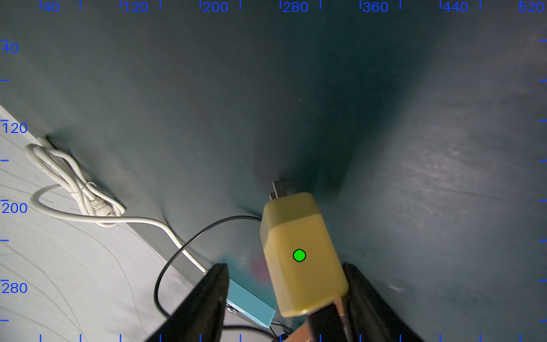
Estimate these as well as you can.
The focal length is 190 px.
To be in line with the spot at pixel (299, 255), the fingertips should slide 0.9cm to the right.
